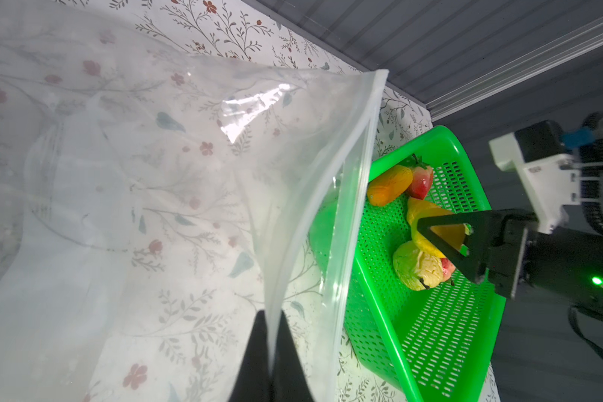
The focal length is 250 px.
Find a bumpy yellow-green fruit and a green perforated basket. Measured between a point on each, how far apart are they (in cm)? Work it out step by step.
Bumpy yellow-green fruit: pixel (419, 270), depth ≈ 34.8 cm
Green perforated basket: pixel (422, 336), depth ≈ 35.6 cm
Gap across the image ≈ 9.0 cm
Depth gap = 35.6 - 34.8 = 0.8 cm
Distance = √(gap across the image² + depth gap²) = √(9.0² + 0.8²) = 9.0 cm
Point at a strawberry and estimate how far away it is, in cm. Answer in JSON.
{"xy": [422, 183], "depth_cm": 45.3}
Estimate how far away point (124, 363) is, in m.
0.197
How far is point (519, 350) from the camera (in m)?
0.514
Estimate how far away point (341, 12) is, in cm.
45.2
